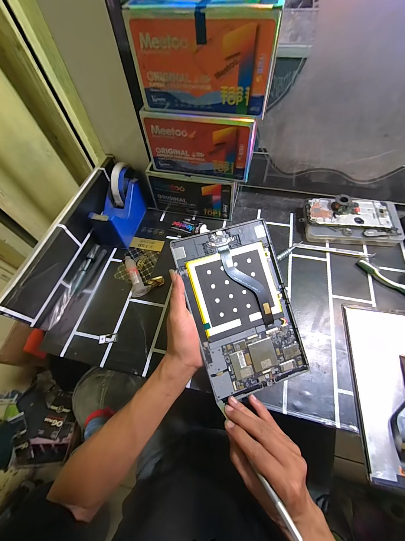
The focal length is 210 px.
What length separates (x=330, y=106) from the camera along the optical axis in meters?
0.344

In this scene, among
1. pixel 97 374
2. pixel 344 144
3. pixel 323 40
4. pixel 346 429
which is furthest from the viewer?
pixel 97 374

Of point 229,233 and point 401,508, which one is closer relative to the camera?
point 229,233

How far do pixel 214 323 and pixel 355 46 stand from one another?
0.416 metres

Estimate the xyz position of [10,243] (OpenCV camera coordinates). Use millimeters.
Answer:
(-592, -80, 670)

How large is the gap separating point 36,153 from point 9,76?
0.184 meters

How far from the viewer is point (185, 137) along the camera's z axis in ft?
1.139

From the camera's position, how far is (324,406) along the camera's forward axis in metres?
0.287

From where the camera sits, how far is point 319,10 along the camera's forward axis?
0.281m

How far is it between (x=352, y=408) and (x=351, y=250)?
0.918ft

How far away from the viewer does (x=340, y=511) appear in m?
0.760

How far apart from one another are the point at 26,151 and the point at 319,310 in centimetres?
93.4

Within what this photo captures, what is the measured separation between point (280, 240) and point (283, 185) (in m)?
0.182

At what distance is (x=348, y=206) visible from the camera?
409 millimetres

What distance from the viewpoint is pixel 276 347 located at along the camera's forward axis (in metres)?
0.307

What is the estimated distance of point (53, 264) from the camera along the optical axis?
1.186 feet

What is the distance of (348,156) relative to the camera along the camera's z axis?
39.7 cm

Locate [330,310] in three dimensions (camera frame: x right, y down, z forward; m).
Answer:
(0.219, 0.070, 0.354)

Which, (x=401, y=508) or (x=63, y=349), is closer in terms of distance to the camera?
(x=63, y=349)

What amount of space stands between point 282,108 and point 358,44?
109mm

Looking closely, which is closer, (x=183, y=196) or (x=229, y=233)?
(x=229, y=233)

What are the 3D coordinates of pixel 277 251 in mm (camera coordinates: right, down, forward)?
(151, -35, 423)

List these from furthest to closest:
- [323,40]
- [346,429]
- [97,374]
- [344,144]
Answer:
1. [97,374]
2. [344,144]
3. [323,40]
4. [346,429]
